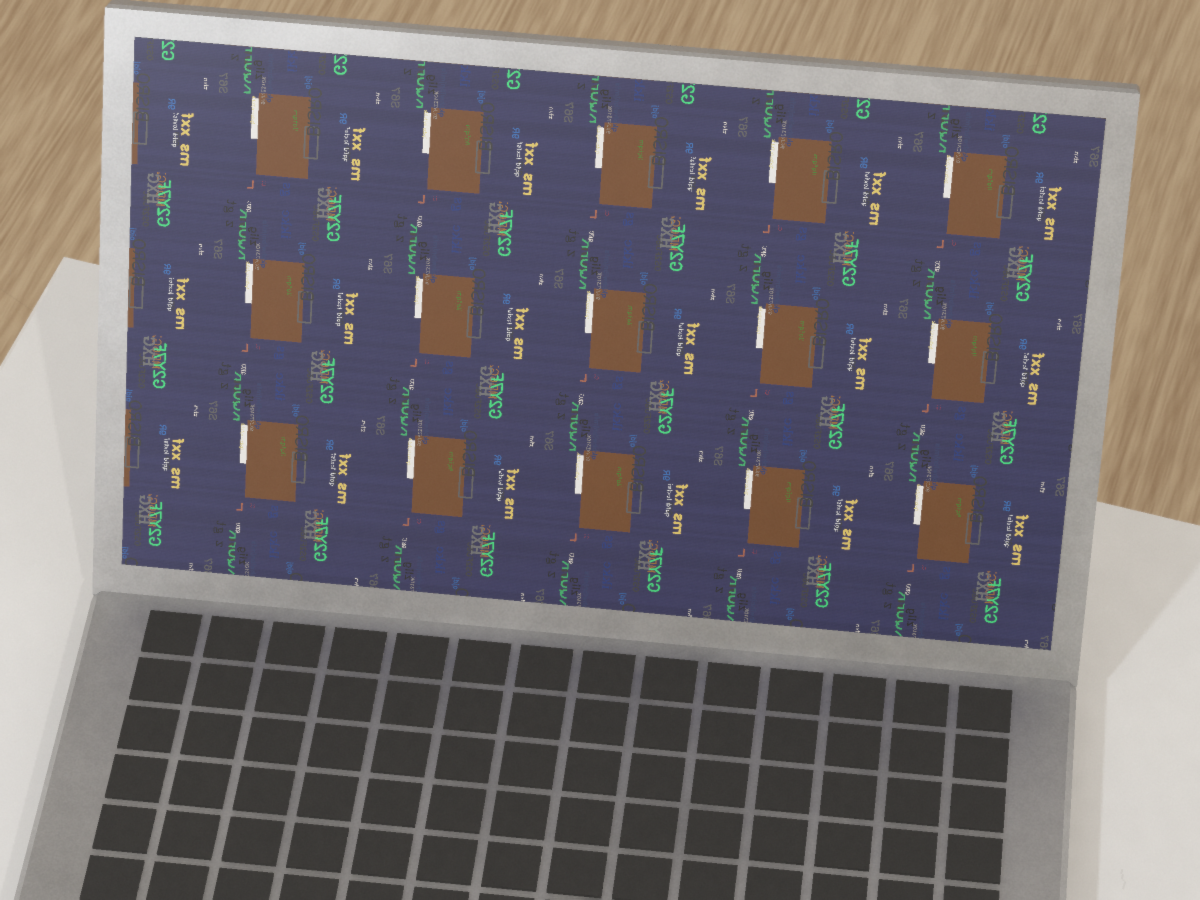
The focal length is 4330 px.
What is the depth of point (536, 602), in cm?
131.3
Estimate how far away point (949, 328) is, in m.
1.271
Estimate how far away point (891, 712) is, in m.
1.296
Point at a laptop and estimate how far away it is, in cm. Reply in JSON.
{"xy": [582, 469], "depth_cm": 129.7}
